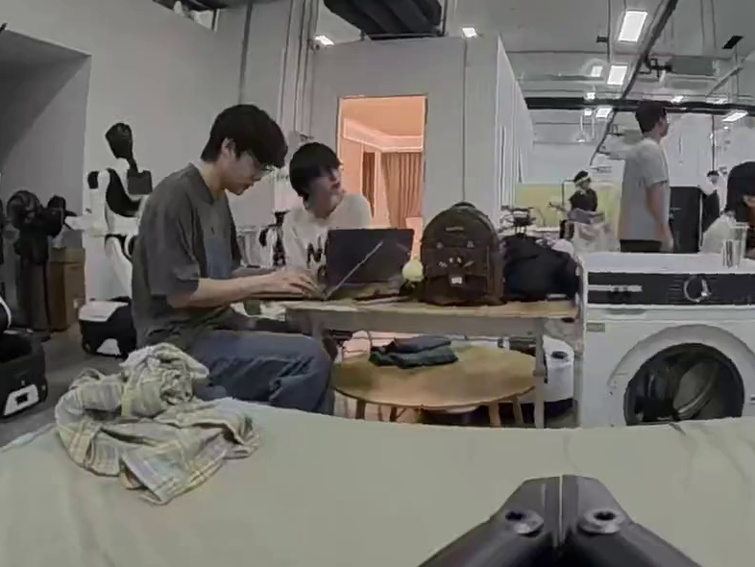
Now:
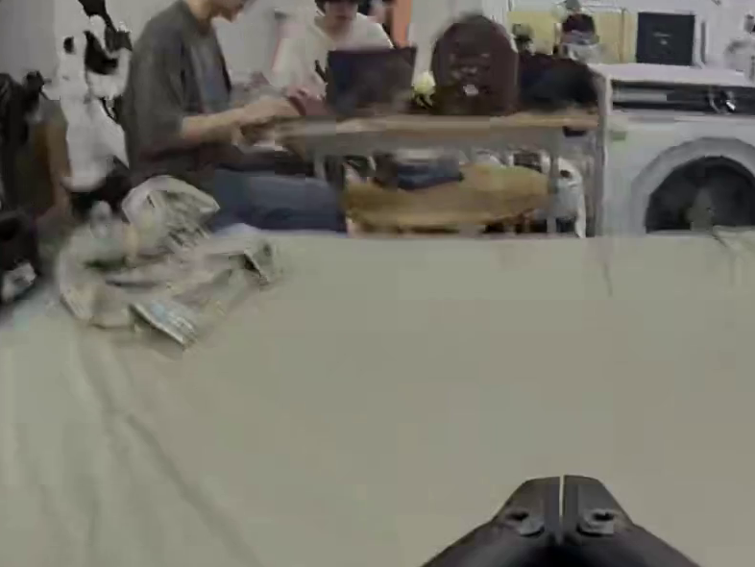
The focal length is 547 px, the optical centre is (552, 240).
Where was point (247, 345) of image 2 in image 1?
[219, 509]
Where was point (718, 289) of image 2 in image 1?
[669, 483]
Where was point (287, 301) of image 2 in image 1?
[262, 472]
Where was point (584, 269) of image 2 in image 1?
[543, 462]
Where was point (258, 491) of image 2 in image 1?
out of view
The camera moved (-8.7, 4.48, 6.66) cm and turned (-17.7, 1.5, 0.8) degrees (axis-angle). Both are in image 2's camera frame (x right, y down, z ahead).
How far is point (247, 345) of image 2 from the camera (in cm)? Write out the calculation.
Same point in image 1: (219, 509)
Lens distortion: too large to triangulate
Depth by eye ≈ 60.8 cm
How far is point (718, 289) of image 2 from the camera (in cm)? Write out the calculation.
Same point in image 1: (669, 483)
Lens distortion: too large to triangulate
Depth by eye ≈ 80.3 cm
